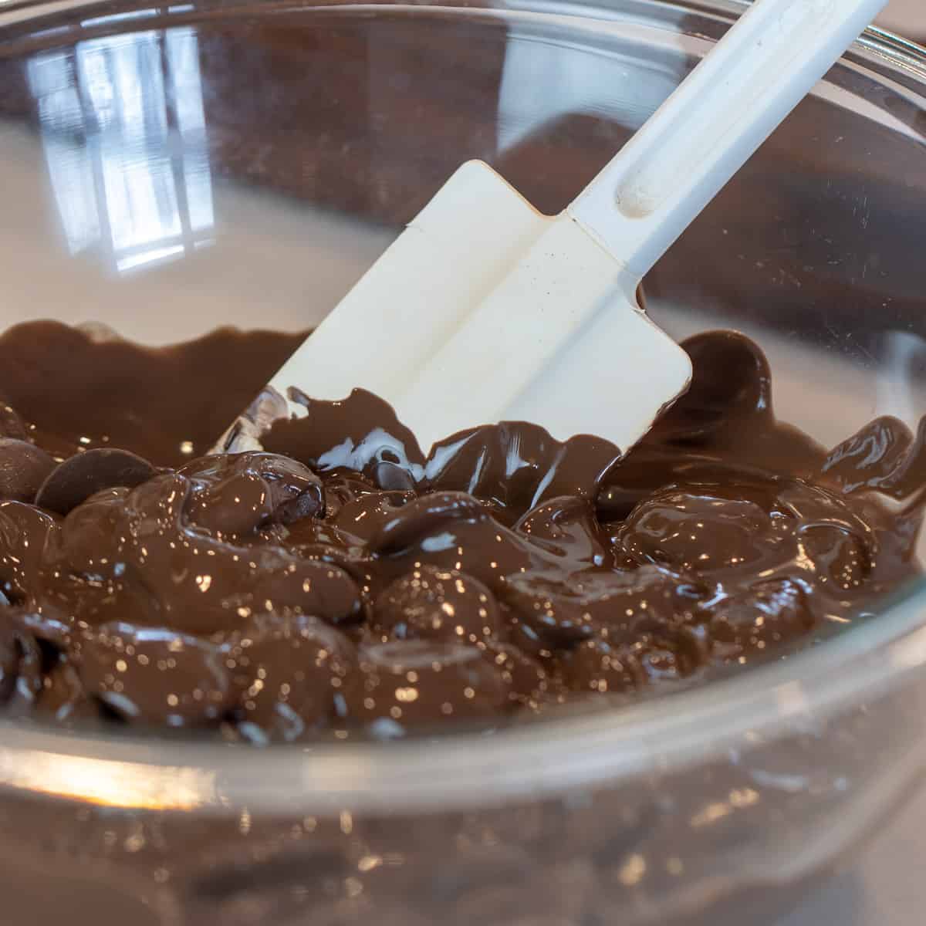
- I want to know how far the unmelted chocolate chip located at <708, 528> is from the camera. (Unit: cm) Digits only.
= 24.3
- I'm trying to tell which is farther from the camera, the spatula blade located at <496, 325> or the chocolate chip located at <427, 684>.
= spatula blade
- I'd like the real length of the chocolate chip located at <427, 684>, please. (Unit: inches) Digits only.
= 0.8
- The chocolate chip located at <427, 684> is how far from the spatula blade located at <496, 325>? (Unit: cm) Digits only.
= 9.3
